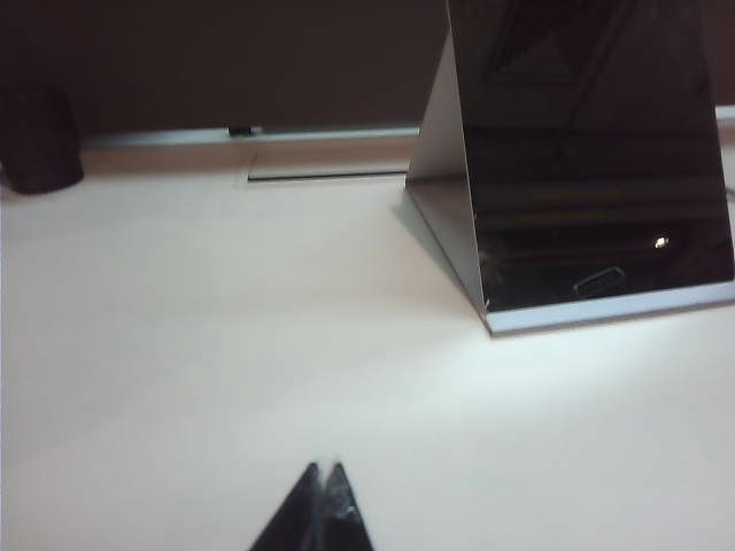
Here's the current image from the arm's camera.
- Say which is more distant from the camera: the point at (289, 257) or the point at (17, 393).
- The point at (289, 257)
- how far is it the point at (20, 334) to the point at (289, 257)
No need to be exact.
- 0.19 m
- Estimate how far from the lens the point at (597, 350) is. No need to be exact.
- 0.33 m
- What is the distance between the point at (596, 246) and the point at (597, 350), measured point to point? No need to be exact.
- 0.08 m
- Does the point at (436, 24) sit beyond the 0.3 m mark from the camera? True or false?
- True
